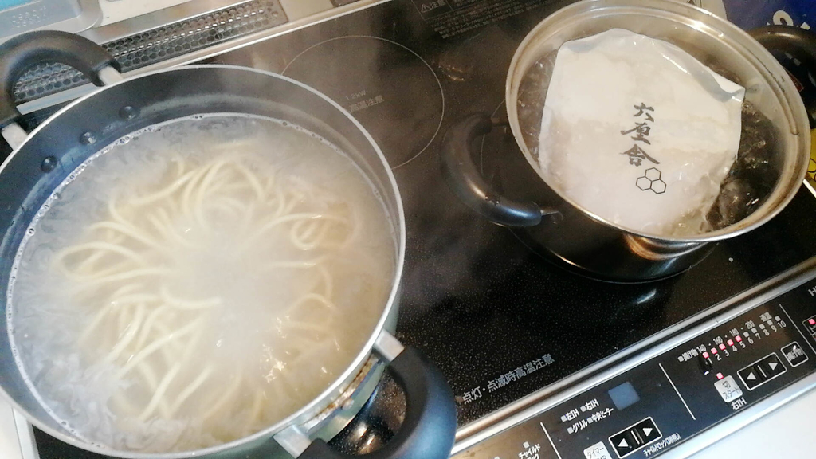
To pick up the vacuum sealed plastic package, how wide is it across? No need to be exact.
13cm

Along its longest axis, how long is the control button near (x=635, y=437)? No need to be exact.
3cm

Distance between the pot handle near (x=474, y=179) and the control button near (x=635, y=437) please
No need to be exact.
20cm

